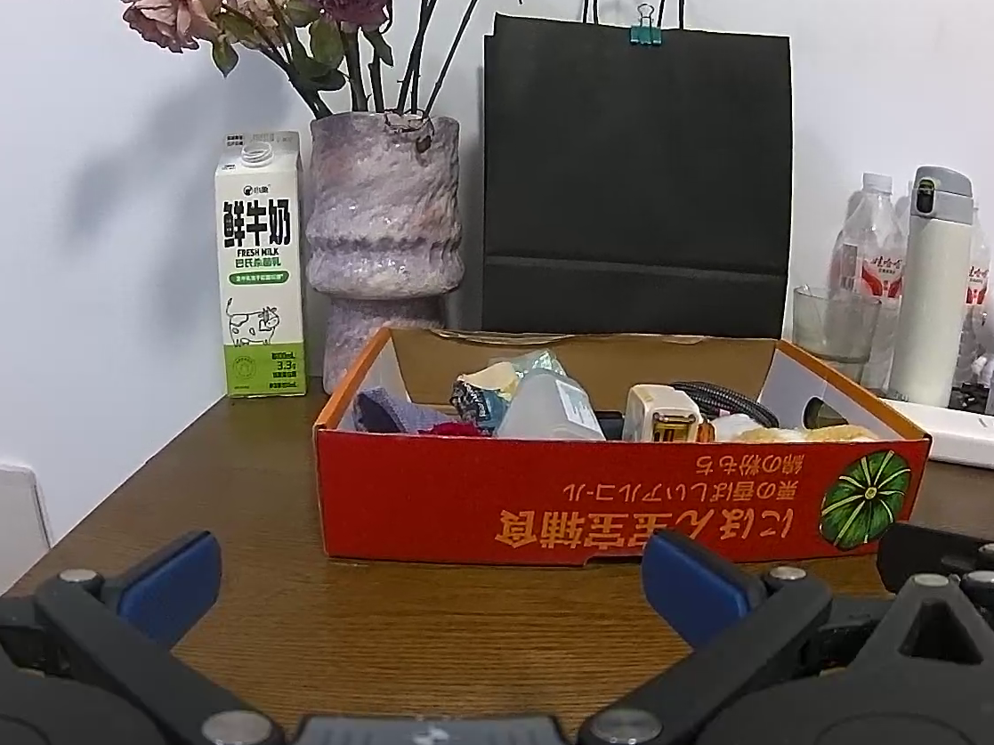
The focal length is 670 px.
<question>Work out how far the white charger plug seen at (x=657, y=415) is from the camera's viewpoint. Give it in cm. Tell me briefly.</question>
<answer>Approximately 34.9cm.</answer>
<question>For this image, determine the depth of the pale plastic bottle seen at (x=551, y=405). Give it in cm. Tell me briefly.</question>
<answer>About 35.4cm from the camera.</answer>
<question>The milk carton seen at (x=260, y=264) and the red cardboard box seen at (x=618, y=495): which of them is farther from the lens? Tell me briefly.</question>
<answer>It would be the milk carton.</answer>
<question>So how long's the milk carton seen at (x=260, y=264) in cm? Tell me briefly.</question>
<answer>Roughly 23.5cm.</answer>
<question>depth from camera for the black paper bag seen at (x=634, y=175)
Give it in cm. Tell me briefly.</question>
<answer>That's 50.0cm.</answer>
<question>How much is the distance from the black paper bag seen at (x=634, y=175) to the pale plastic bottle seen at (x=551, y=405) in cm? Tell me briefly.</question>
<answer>~24.8cm</answer>
